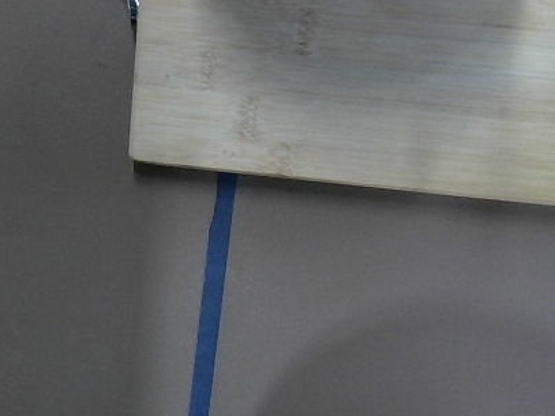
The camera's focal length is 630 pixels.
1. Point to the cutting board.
x=368, y=77
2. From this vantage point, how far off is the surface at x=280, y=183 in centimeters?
Approximately 29.1 cm
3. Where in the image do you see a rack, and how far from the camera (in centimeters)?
I don't see the rack anywhere in the frame.
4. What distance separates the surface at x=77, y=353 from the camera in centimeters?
Approximately 30.3 cm
